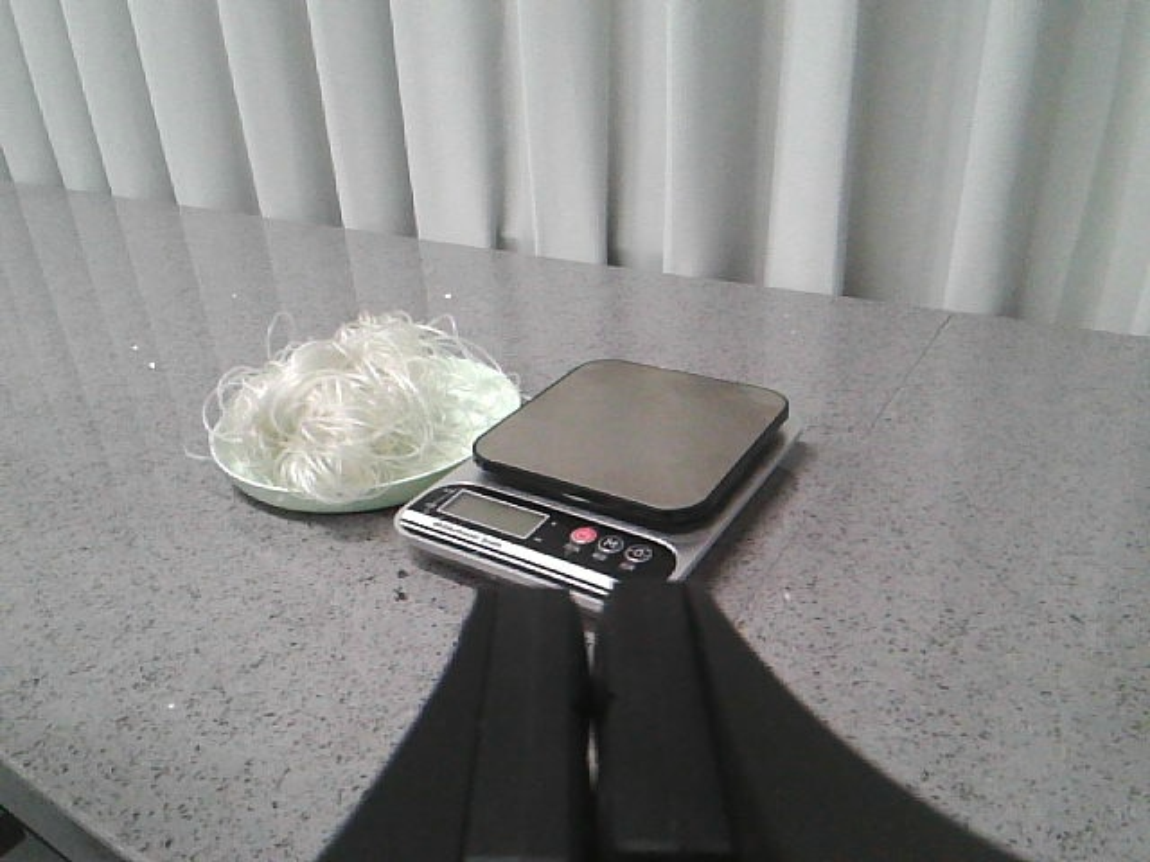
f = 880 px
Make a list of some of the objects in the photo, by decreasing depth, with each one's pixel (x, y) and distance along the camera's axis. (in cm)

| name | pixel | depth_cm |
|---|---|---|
| white noodle pile | [381, 401] | 48.2 |
| pale green plate | [399, 492] | 47.1 |
| digital kitchen scale | [617, 471] | 44.1 |

